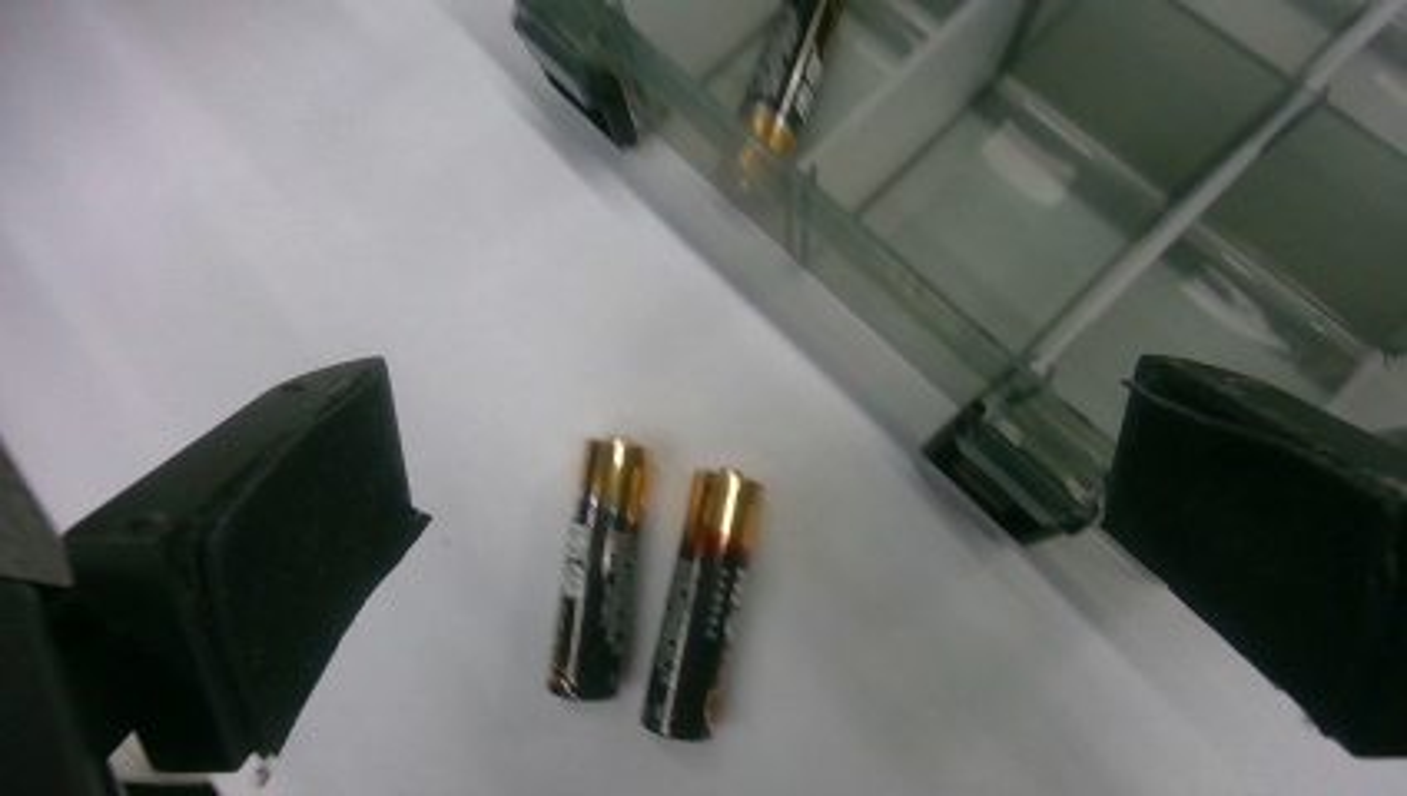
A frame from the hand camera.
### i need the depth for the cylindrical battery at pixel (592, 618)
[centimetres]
13.5 cm.

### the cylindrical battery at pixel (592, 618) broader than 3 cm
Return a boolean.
False

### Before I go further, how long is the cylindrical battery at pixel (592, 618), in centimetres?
4.8 cm.

